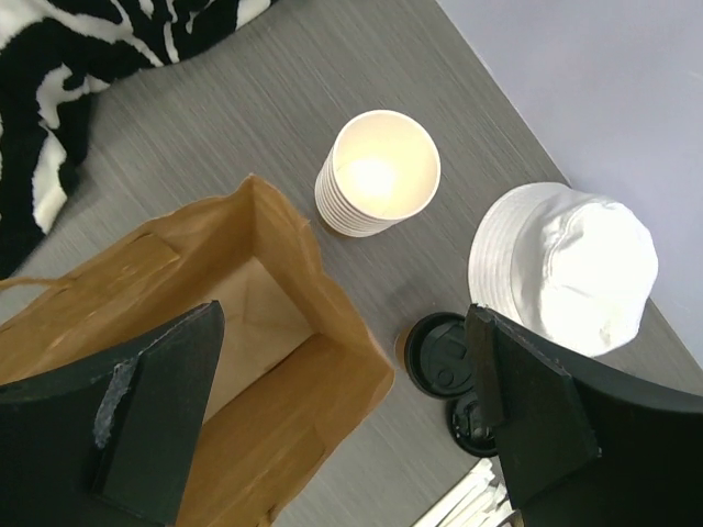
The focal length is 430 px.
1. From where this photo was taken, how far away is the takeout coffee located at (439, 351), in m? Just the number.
0.426
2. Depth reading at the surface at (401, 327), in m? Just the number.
0.527
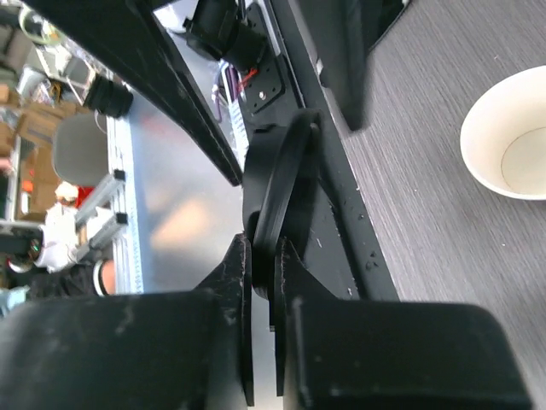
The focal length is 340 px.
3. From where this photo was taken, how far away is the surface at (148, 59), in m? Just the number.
0.095
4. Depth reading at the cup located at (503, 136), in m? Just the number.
0.276
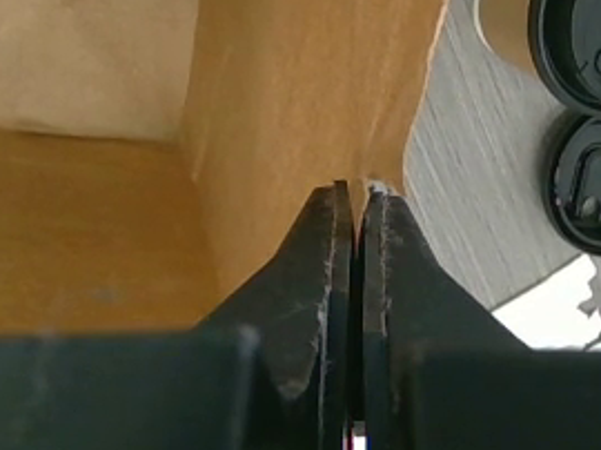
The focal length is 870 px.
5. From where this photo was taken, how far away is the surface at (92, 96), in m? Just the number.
0.408
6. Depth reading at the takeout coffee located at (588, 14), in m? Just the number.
0.358
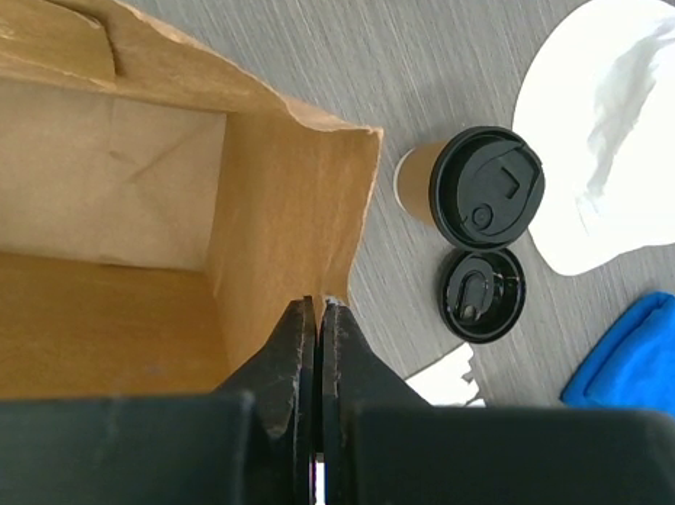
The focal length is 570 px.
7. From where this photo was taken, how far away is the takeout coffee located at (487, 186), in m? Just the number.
0.386
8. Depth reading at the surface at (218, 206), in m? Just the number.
0.399
